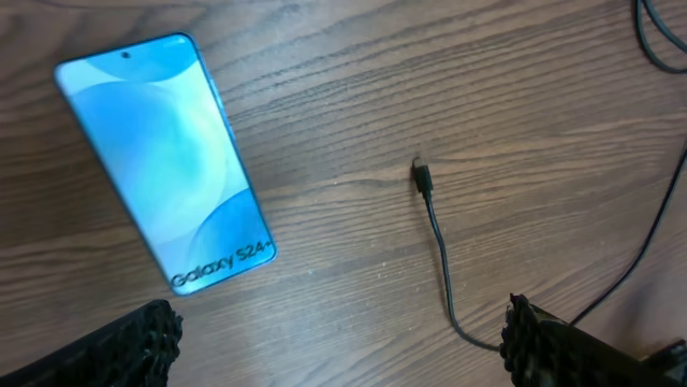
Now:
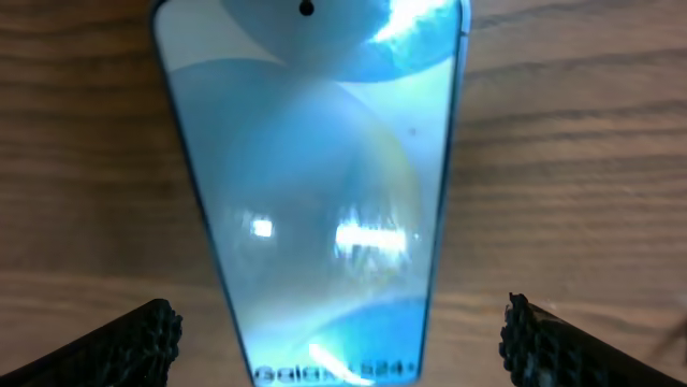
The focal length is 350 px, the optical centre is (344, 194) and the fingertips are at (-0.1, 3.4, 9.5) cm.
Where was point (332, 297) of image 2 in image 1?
[197, 206]
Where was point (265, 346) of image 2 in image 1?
[172, 259]
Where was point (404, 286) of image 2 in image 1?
[234, 185]
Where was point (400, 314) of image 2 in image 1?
[240, 203]
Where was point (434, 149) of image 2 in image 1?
[211, 101]
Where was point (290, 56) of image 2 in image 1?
[126, 76]
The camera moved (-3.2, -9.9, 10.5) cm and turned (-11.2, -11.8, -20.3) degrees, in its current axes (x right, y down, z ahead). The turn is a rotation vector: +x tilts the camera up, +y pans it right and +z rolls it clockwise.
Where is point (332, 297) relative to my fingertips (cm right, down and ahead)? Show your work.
In image 1: (197, 206)
Lens distortion: small
Without the rotation = (197, 206) rotated by (11.2, 11.8, 20.3) degrees = (289, 102)
Shift in y = 102 - 297 = -195 px
Pixels from centre = 102 - 194 = -92 px
Depth = (focal length * move down - pixels from centre * move ahead) / shift = (350 * (-9.9) - (-92) * 10.5) / (-195) = (-3465 - (-966)) / (-195) = -2499 / (-195) = 12.8 cm
Right of the camera = (x - centre x) * depth / focal length = (332 - 344) * 12.8 / 350 = -0.4 cm
Down from the camera = (y - centre y) * depth / focal length = (297 - 194) * 12.8 / 350 = 3.8 cm
Offset = (right, down, depth) - fingertips = (-0.4, 3.8, 12.8) - (-0.1, 3.4, 9.5) = (-0.3, 0.4, 3.3) cm
If I closed now, would that point be between the fingertips? no
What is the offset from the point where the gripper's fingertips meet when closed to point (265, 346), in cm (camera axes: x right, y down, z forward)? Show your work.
In image 1: (172, 259)
Lens distortion: small
Without the rotation = (172, 259) rotated by (11.2, 11.8, 20.3) degrees = (254, 142)
Shift in y = 142 - 346 = -204 px
Pixels from centre = 142 - 194 = -52 px
Depth = (focal length * move down - pixels from centre * move ahead) / shift = (350 * (-9.9) - (-52) * 10.5) / (-204) = (-3465 - (-546)) / (-204) = -2919 / (-204) = 14.3 cm
Right of the camera = (x - centre x) * depth / focal length = (265 - 344) * 14.3 / 350 = -3.2 cm
Down from the camera = (y - centre y) * depth / focal length = (346 - 194) * 14.3 / 350 = 6.2 cm
Offset = (right, down, depth) - fingertips = (-3.2, 6.2, 14.3) - (-0.1, 3.4, 9.5) = (-3.1, 2.8, 4.8) cm
If I closed now, would that point be between the fingertips? no
